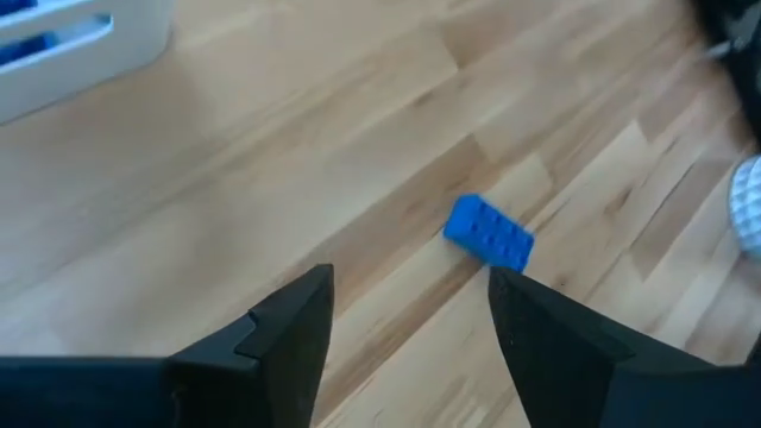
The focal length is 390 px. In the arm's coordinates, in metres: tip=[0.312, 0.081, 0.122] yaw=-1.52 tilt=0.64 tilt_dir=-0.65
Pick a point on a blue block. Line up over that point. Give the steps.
Blue block: at (489, 232)
Going straight down, the gripper lands at: (304, 274)
Error right in the picture ≈ 0.123 m
Error up in the picture ≈ 0.027 m
Picture right, in the arm's axes = (cos(yaw), sin(yaw)) = (cos(-1.52), sin(-1.52)) = (0.051, -0.999)
Picture up, in the arm's axes = (-sin(yaw), cos(yaw)) = (0.999, 0.051)
Move = error right * picture right + error up * picture up = 0.123 * (0.051, -0.999) + 0.027 * (0.999, 0.051) = (0.033, -0.121) m
New position = tip + move = (0.312, 0.081) + (0.033, -0.121) = (0.345, -0.040) m
Length of the move = sqrt(0.033^2 + (-0.121)^2) = 0.125 m
Lined up before the move (within 0.02 m)? 0.125 >= 0.02, so no
